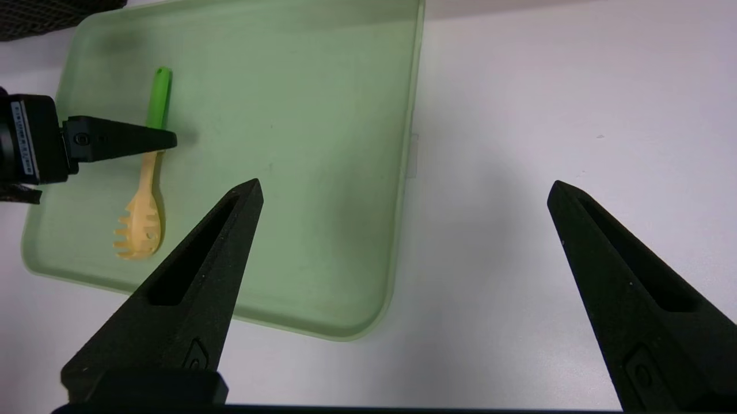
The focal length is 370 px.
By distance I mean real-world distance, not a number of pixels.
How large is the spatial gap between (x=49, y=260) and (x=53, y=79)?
0.204 metres

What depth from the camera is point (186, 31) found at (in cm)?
34.7

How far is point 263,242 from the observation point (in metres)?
0.278

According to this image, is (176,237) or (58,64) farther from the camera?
(58,64)

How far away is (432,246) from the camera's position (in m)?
0.237

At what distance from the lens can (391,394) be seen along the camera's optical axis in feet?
0.751

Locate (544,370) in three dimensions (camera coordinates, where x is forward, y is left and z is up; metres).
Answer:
(0.203, -0.095, -0.088)

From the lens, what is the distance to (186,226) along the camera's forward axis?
306 millimetres

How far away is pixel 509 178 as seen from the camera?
228 millimetres

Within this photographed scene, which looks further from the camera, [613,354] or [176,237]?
[176,237]

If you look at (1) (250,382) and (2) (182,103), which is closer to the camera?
(1) (250,382)

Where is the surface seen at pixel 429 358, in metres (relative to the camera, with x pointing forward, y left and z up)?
(0.225, -0.035, -0.090)

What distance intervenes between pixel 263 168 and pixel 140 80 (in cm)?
17.9

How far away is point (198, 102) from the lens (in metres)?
0.325

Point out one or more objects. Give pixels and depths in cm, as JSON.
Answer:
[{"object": "spoon", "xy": [143, 212], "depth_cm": 30.7}, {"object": "tray", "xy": [299, 173], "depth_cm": 27.7}]

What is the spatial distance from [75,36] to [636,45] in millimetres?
516

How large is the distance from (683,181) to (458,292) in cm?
13.4

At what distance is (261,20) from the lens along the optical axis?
12.50 inches
